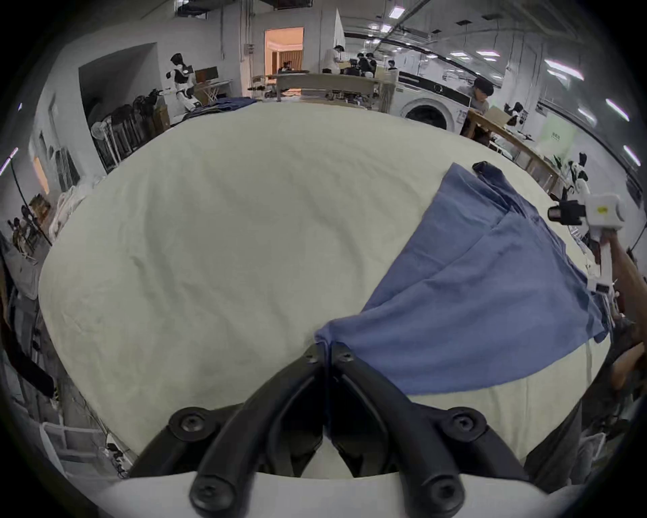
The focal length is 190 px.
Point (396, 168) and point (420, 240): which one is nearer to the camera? Point (420, 240)
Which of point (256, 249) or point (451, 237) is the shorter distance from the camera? Point (256, 249)
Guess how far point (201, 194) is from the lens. Approx. 207 mm
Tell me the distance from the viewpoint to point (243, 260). Approx. 154 mm
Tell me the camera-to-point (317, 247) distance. Approx. 169 mm
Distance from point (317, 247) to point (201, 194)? Approx. 175 mm
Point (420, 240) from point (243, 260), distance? Approx. 173 mm
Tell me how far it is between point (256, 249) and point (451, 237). Approx. 211 mm
